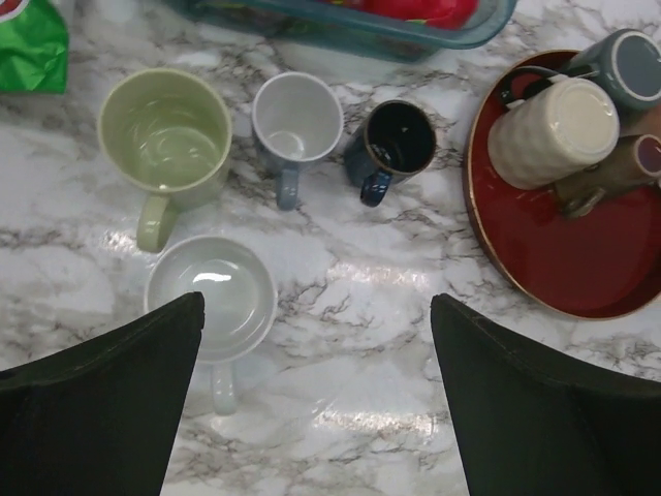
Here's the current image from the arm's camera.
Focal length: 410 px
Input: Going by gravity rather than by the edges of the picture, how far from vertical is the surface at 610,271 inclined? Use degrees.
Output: around 89 degrees
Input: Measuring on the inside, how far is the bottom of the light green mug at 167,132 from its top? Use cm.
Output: around 8.7 centimetres
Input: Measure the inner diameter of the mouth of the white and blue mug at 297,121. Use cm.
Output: around 6.4 centimetres
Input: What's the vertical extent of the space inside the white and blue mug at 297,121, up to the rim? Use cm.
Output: around 8.5 centimetres
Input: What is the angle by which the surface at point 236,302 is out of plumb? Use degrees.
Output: around 64 degrees
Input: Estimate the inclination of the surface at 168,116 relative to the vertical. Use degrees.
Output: around 3 degrees
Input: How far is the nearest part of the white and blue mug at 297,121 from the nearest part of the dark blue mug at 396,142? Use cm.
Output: around 1.4 centimetres
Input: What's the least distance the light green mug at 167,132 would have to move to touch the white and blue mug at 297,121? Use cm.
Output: around 1.4 centimetres
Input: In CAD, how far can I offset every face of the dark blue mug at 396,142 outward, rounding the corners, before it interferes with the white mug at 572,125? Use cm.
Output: around 10.3 centimetres
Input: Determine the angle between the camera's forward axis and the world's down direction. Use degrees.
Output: around 15 degrees
